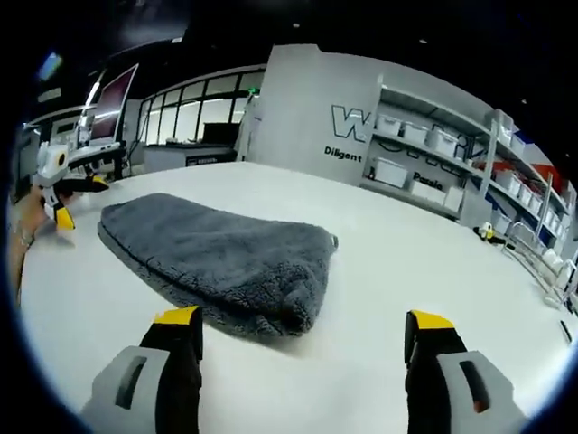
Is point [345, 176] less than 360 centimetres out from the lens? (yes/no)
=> Yes.
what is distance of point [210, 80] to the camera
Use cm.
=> ~314 centimetres.
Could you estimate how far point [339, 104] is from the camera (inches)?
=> ~88 inches.
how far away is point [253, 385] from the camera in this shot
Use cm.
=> ~9 centimetres.
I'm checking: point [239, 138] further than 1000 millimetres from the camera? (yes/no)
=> Yes.
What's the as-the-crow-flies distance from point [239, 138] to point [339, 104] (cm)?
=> ~146 centimetres.
